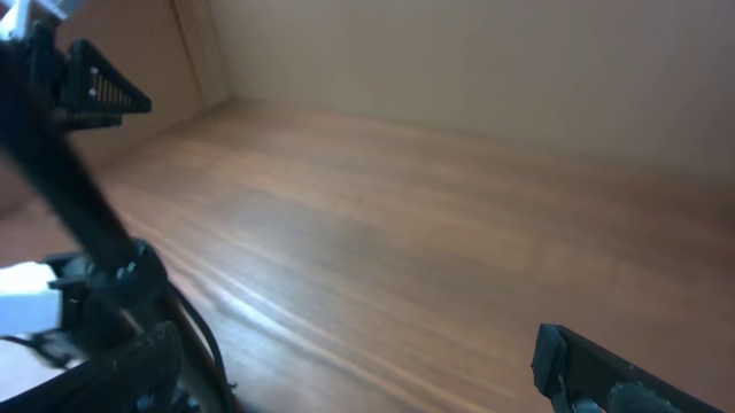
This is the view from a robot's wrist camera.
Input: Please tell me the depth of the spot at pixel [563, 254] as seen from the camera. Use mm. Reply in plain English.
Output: About 598 millimetres from the camera.
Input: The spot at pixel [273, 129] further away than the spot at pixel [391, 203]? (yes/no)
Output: Yes
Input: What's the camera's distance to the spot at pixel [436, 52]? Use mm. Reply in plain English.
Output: The camera is 841 millimetres from the spot at pixel [436, 52].
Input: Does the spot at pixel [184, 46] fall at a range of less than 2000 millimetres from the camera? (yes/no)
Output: Yes
